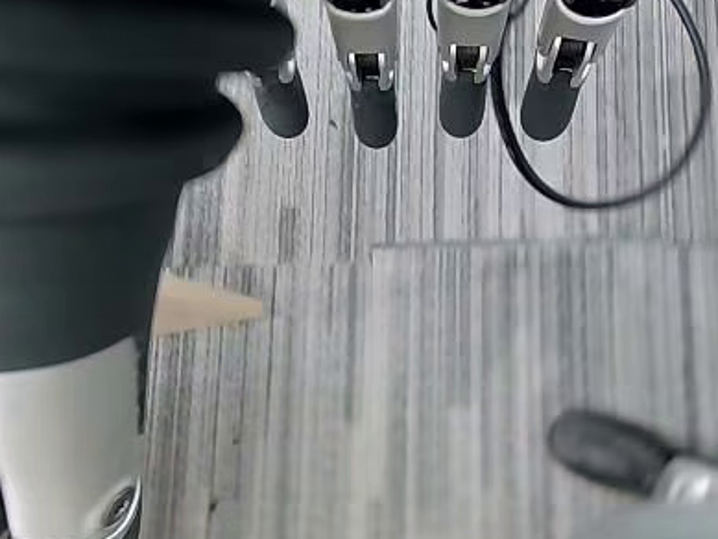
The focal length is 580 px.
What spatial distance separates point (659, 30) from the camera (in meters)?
0.613

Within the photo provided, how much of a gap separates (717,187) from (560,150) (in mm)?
150

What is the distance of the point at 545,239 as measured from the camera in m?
0.599

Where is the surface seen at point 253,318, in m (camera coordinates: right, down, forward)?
(-0.121, 0.056, 0.658)

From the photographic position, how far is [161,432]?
679 mm

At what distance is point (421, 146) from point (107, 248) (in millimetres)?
600

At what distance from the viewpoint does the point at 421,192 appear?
637 mm

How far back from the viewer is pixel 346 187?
2.166 ft

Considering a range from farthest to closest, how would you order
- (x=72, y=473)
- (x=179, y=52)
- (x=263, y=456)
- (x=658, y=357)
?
1. (x=263, y=456)
2. (x=658, y=357)
3. (x=72, y=473)
4. (x=179, y=52)

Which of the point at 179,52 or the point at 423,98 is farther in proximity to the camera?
the point at 423,98

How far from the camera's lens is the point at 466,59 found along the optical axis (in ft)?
0.529

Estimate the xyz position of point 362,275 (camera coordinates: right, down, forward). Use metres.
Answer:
(0.003, 0.008, 0.641)

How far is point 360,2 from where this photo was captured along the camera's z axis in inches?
5.08

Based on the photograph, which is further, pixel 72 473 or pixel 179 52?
pixel 72 473

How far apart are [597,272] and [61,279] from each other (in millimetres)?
585

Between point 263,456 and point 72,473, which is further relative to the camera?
point 263,456

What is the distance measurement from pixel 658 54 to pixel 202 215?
1.750ft

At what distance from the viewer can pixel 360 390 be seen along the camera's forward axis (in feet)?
2.050

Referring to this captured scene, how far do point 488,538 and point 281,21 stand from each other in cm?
59.9

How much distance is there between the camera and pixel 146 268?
77 millimetres

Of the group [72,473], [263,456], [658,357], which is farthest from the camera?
[263,456]

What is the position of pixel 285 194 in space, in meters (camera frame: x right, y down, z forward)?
(-0.088, -0.087, 0.678)
